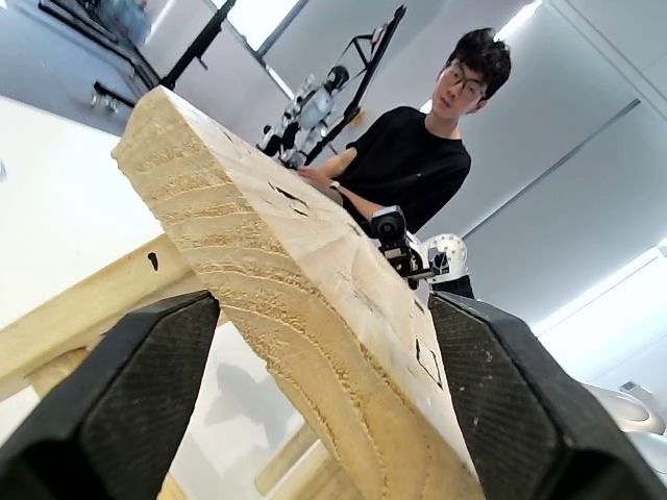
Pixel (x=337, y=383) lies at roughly 8 centimeters from the camera.
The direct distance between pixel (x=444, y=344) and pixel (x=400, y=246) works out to 30 centimeters.
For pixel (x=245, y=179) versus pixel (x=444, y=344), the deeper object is pixel (x=245, y=179).
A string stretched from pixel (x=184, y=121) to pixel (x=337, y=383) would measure 10 centimeters.
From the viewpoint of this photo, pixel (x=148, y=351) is 6 centimeters away.
